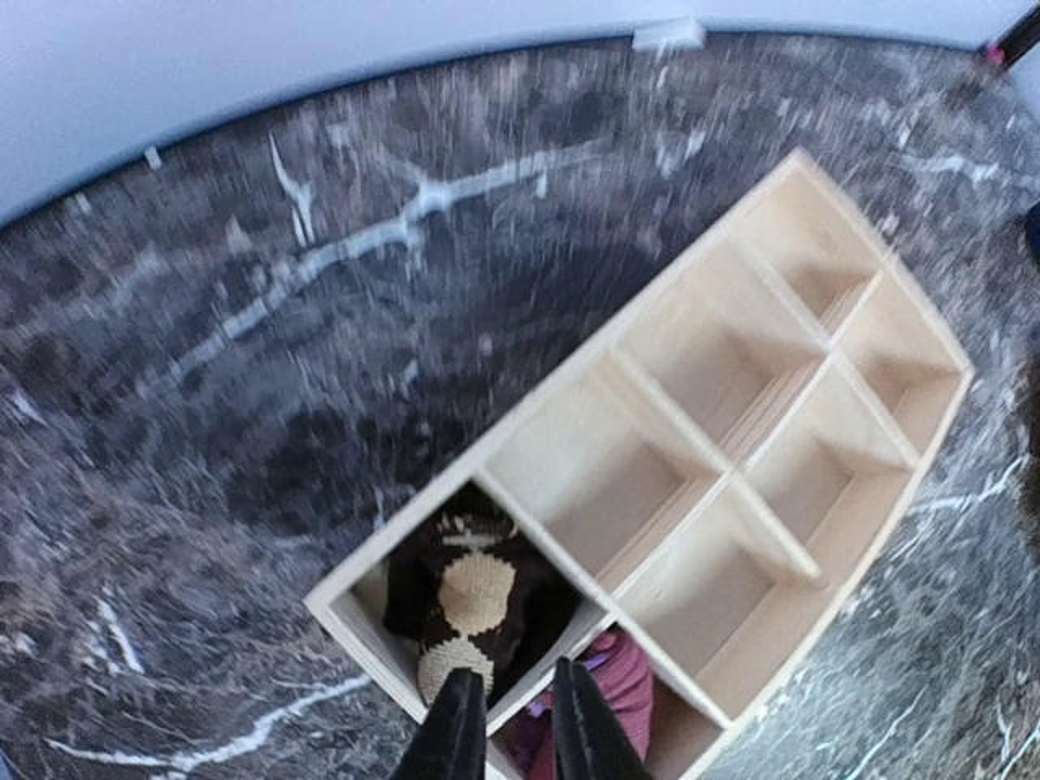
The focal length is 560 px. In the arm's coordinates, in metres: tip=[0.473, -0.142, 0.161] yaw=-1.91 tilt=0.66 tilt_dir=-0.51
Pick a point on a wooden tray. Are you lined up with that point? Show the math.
Wooden tray: at (717, 463)
Where the gripper would land if lowered straight down: (477, 604)
Error right in the image ~ 0.100 m
Error up in the image ~ 0.050 m
Image right, in the arm's axes = (cos(yaw), sin(yaw)) = (cos(-1.91), sin(-1.91)) = (-0.333, -0.943)
Image up, in the arm's axes = (-sin(yaw), cos(yaw)) = (0.943, -0.333)
Move = error right * image right + error up * image up = 0.100 * (-0.333, -0.943) + 0.050 * (0.943, -0.333) = (0.014, -0.111) m
Target = tip + move = (0.473, -0.142) + (0.014, -0.111) = (0.487, -0.253) m
Distance to move = sqrt(0.014**2 + (-0.111)**2) = 0.112 m
Lined up (within 0.02 m)? 0.112 >= 0.02, so no
